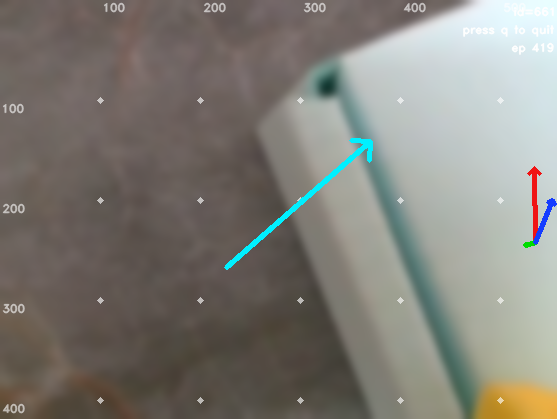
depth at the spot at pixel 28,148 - 13.1 cm
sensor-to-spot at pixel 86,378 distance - 13.2 cm
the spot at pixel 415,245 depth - 10.3 cm
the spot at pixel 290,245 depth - 13.9 cm
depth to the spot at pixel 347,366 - 14.0 cm
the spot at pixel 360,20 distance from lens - 14.2 cm
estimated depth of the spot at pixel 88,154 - 13.2 cm
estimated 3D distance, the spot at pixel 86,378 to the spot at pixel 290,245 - 4.1 cm
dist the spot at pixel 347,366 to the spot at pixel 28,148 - 6.7 cm
